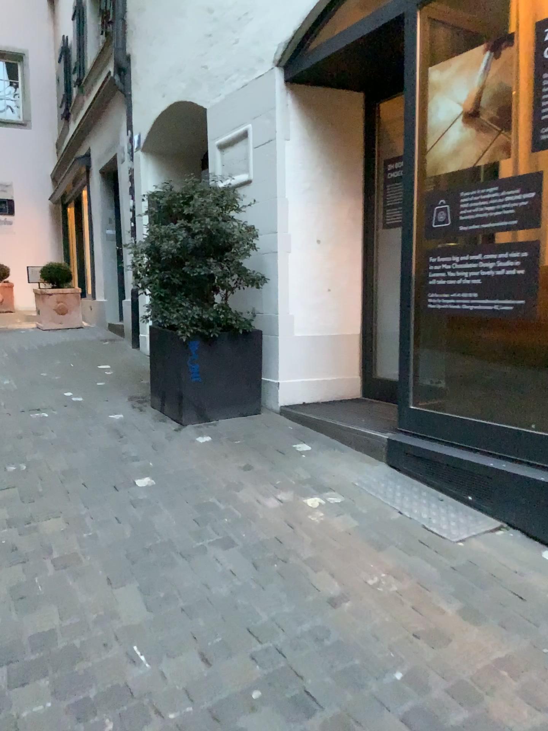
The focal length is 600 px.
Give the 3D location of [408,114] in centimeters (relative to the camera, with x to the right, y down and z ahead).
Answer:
(70, -126, 313)

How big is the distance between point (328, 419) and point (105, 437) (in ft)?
4.54

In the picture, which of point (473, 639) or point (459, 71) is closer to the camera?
point (473, 639)

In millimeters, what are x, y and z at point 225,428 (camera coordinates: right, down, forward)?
(-305, 456, 3891)

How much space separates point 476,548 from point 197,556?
3.66 ft

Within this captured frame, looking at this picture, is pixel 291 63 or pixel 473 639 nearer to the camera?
pixel 473 639

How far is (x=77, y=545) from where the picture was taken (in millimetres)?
2406

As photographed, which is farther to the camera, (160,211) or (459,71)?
(160,211)

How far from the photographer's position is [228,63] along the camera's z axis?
177 inches

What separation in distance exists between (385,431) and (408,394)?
332 mm

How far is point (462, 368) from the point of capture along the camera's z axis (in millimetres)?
2988

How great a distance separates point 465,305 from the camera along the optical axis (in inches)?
113

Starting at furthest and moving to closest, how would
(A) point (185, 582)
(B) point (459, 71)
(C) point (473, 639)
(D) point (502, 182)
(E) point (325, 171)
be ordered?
1. (E) point (325, 171)
2. (B) point (459, 71)
3. (D) point (502, 182)
4. (A) point (185, 582)
5. (C) point (473, 639)

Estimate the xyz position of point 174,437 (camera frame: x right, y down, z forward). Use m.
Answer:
(-0.60, 0.49, 3.71)

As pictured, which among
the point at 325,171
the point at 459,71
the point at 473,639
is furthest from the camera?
the point at 325,171

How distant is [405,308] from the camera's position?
10.5ft

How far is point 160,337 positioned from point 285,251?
1061 mm

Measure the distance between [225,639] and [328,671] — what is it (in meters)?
0.33

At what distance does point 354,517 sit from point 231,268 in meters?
1.87

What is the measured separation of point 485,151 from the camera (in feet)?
9.19

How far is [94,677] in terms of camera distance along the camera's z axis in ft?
5.64

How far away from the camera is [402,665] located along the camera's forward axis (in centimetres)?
178

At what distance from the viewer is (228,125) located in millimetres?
4578
